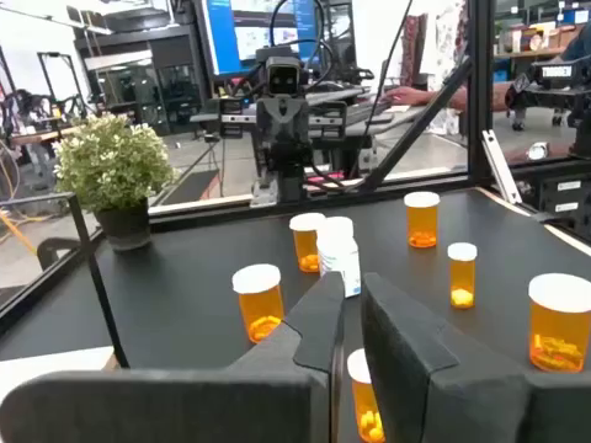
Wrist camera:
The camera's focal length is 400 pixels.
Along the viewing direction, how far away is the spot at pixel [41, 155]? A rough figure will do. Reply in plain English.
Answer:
The camera is separated from the spot at pixel [41, 155] by 188 in.
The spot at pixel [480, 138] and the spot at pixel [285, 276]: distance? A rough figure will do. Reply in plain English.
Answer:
The 3D distance between the spot at pixel [480, 138] and the spot at pixel [285, 276] comes to 18 in.
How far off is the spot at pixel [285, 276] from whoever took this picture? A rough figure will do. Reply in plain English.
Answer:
Along the camera's viewing axis, the spot at pixel [285, 276] is 21 in out.
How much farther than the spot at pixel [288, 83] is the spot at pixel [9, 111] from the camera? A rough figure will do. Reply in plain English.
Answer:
Measured from the camera, the spot at pixel [9, 111] sits behind the spot at pixel [288, 83] by 155 in.
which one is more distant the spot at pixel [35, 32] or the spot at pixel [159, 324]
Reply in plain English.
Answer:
Comparing how far the spot at pixel [35, 32] and the spot at pixel [159, 324] are from the camera, the farther is the spot at pixel [35, 32].
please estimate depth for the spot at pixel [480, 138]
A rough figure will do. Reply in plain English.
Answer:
In camera coordinates, the spot at pixel [480, 138] has a depth of 28 in.
